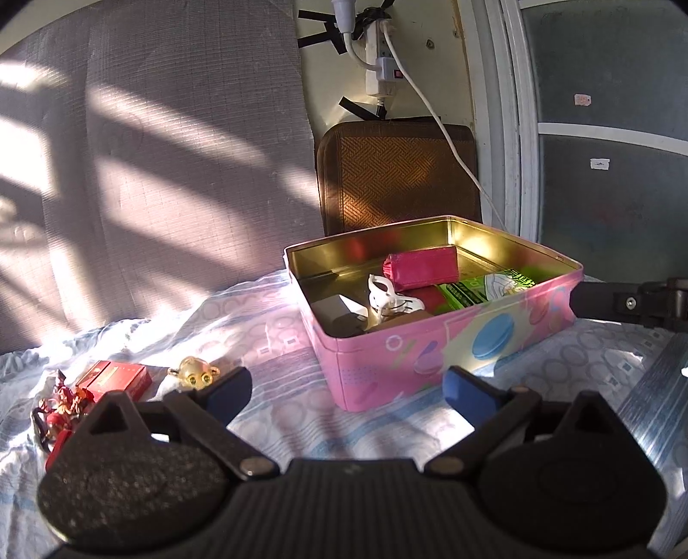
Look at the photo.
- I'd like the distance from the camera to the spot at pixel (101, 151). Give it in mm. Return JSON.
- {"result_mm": 326}
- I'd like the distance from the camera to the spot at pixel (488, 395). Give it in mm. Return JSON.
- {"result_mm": 101}
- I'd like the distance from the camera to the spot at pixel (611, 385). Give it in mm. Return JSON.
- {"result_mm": 213}
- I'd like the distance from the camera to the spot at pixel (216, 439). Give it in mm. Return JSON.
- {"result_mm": 68}
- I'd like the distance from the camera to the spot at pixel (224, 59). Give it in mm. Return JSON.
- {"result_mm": 360}
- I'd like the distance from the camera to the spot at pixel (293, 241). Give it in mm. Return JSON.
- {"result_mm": 520}
